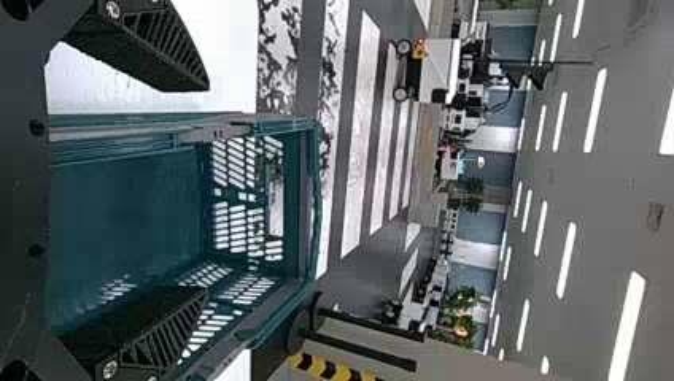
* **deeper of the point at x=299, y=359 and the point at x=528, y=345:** The point at x=528, y=345
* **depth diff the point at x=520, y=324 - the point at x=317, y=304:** 17 ft
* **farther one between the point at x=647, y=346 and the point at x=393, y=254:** The point at x=393, y=254
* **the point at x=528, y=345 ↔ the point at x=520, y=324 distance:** 4 ft
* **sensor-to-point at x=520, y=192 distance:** 37 ft
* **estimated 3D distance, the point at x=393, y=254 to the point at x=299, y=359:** 11 ft
